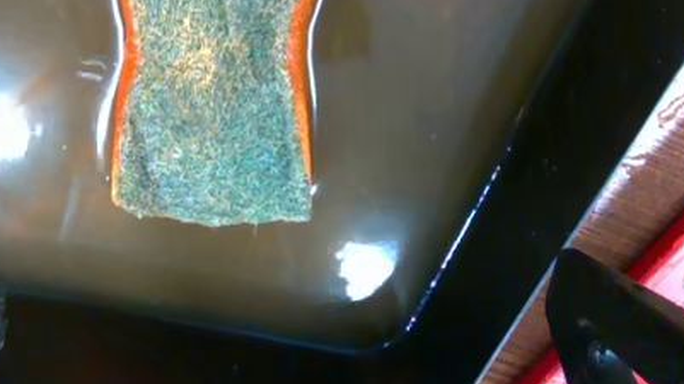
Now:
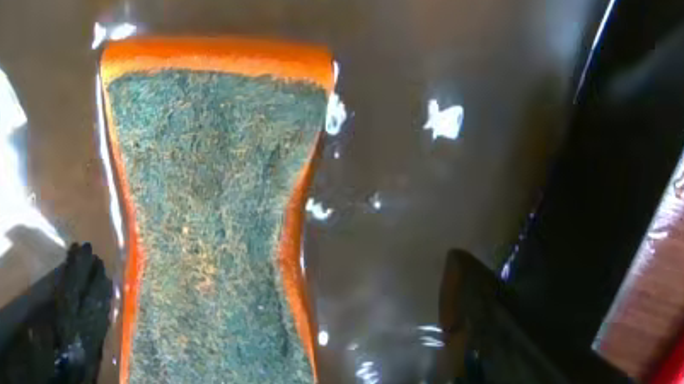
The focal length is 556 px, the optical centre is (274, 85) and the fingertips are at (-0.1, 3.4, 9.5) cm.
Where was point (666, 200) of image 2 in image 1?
[649, 127]
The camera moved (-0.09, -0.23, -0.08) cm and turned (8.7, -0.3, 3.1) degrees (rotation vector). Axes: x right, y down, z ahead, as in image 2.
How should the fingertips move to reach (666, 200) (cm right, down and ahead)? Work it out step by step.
Same point in image 1: (649, 127)
Lens distortion: small
Corrected for the turn = (649, 127) rotated by (-8.7, 0.3, -3.1) degrees = (665, 193)
Disparity in y = 193 - 200 = -7 px, too small to triangulate
Estimated depth: about 12.5 cm
Right of the camera = (x - centre x) * depth / focal length = (666 - 274) * 12.5 / 556 = 8.8 cm
Down from the camera = (y - centre y) * depth / focal length = (200 - 85) * 12.5 / 556 = 2.6 cm
Offset = (right, down, depth) - fingertips = (8.8, 2.6, 12.5) - (-0.1, 3.4, 9.5) = (8.9, -0.8, 3.0) cm
Would the fingertips close on that exact spot? no
